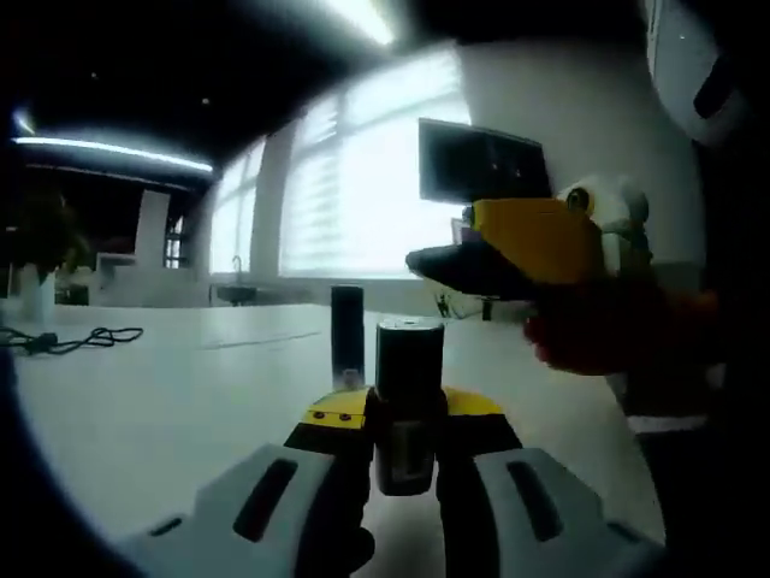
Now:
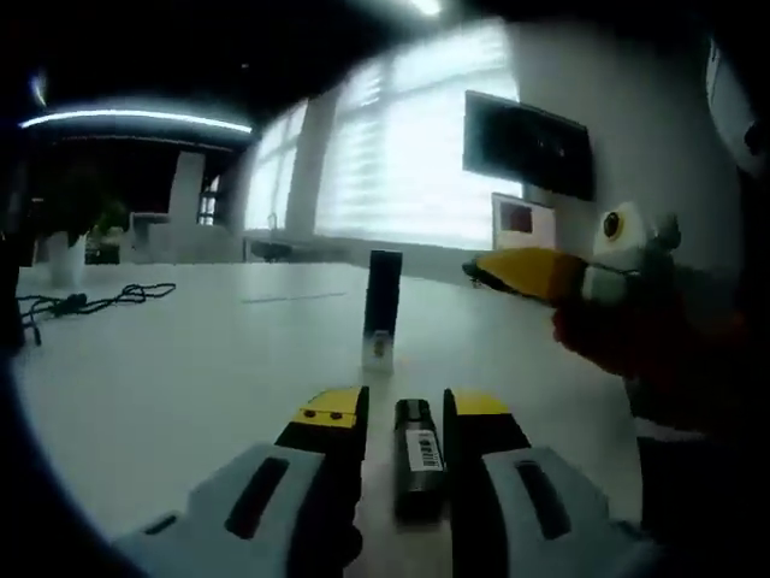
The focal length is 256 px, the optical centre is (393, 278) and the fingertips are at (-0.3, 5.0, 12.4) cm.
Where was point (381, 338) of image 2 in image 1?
[351, 377]
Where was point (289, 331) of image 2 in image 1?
[259, 373]
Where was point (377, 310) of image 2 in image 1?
[343, 345]
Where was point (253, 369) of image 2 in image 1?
[225, 412]
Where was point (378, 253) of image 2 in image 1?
[339, 289]
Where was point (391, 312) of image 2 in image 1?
[357, 346]
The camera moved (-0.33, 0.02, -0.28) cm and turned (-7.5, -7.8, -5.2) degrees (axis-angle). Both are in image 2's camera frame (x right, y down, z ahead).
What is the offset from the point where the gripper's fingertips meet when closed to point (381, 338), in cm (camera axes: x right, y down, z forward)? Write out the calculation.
In image 1: (351, 377)
Lens distortion: small
Without the rotation = (351, 377) rotated by (7.5, 7.8, 5.2) degrees = (380, 337)
Disparity in x = 380 - 381 = -1 px, too small to triangulate
Depth ≈ 23.5 cm
Right of the camera ≈ -1.1 cm
Down from the camera ≈ 5.7 cm
From the fingertips = (right, down, depth) - fingertips = (-1.1, 5.7, 23.5) - (-0.3, 5.0, 12.4) = (-0.8, 0.7, 11.1) cm
Between the fingers? no
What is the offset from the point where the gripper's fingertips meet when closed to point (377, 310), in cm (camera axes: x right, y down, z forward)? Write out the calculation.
In image 1: (343, 345)
Lens distortion: small
Without the rotation = (343, 345) rotated by (7.5, 7.8, 5.2) degrees = (375, 306)
Disparity in y = 306 - 310 = -4 px, too small to triangulate
Depth ≈ 23.3 cm
Right of the camera = (x - centre x) · depth / focal length = (377 - 393) · 23.3 / 256 = -1.5 cm
Down from the camera = (y - centre y) · depth / focal length = (310 - 278) · 23.3 / 256 = 2.9 cm
From the fingertips = (right, down, depth) - fingertips = (-1.5, 2.9, 23.3) - (-0.3, 5.0, 12.4) = (-1.2, -2.1, 10.9) cm
Between the fingers? no
